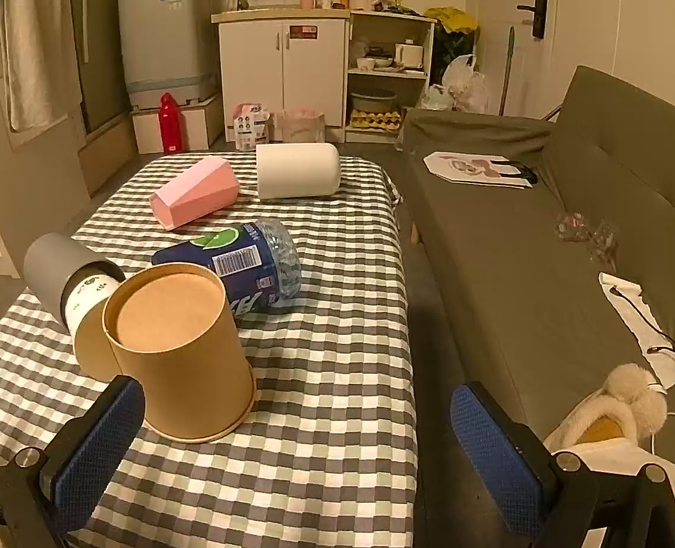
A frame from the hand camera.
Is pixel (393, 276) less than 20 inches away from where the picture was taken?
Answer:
yep
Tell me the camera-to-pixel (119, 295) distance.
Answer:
7.4 inches
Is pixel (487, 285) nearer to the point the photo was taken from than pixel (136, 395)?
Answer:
nope
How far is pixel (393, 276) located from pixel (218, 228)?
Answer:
8.2 inches
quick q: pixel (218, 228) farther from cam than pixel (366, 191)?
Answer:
nope
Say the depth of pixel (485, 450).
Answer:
3.3 inches
